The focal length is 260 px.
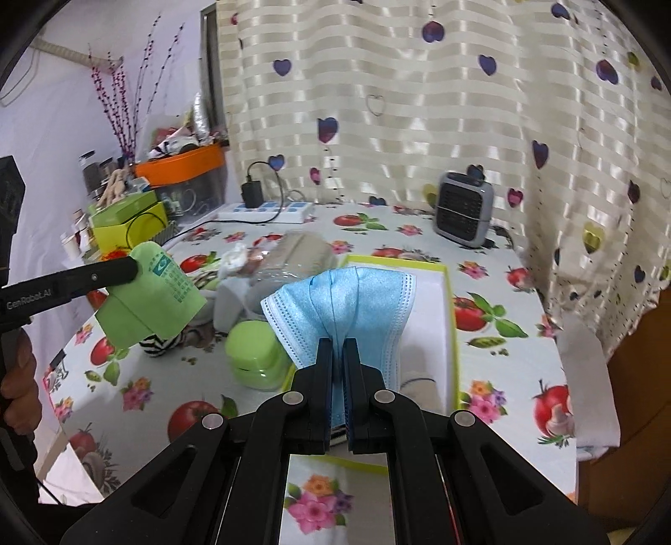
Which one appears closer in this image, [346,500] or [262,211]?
[346,500]

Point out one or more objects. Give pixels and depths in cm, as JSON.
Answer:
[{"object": "light-blue pleated disposable face mask", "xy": [339, 302], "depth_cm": 13.3}, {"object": "small lime-green lidded plastic jar", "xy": [256, 356], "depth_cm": 21.2}]

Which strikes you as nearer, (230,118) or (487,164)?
(487,164)

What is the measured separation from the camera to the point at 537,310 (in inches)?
11.56

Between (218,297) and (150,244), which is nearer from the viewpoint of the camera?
(150,244)

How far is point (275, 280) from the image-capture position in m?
0.296

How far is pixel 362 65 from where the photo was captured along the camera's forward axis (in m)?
0.415

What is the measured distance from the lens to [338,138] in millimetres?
545

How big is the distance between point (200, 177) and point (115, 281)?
68.2 centimetres

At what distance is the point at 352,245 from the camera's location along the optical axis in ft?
1.584

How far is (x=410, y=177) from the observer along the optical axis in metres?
0.568

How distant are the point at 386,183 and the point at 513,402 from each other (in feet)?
1.793

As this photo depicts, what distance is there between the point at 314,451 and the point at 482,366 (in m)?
0.253

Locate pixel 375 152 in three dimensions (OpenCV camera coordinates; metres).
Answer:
(0.099, -0.301, 0.548)

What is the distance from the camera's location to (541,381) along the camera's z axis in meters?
0.209

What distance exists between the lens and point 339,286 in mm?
134

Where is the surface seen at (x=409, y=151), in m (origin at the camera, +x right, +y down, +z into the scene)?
(0.176, -0.302, 0.528)

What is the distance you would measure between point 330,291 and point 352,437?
0.079m
